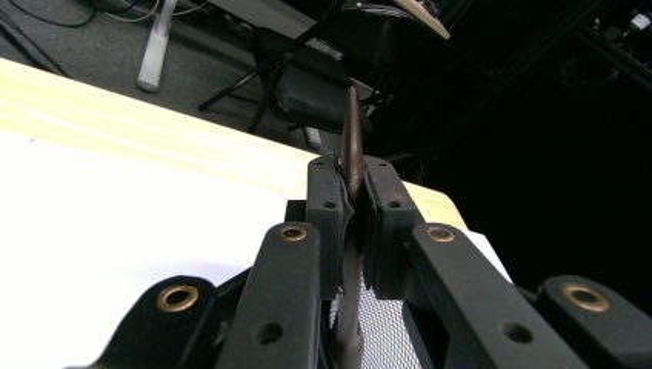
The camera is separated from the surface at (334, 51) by 138.0 centimeters.
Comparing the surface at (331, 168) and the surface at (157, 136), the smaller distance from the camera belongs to the surface at (331, 168).
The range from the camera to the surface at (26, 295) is 17.8 centimeters.
